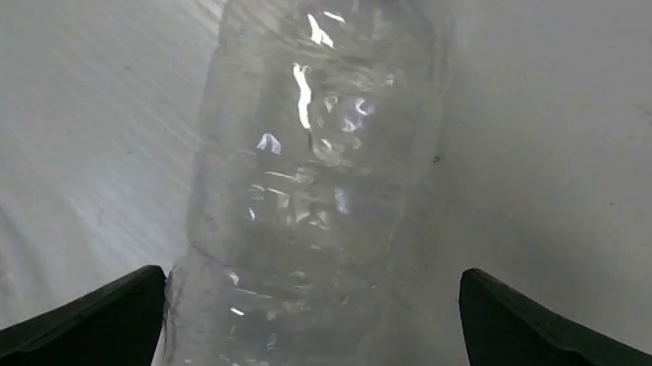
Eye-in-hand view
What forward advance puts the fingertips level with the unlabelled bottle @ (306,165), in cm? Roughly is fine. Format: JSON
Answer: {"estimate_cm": 4}
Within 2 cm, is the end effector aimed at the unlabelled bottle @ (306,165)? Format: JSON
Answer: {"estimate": true}
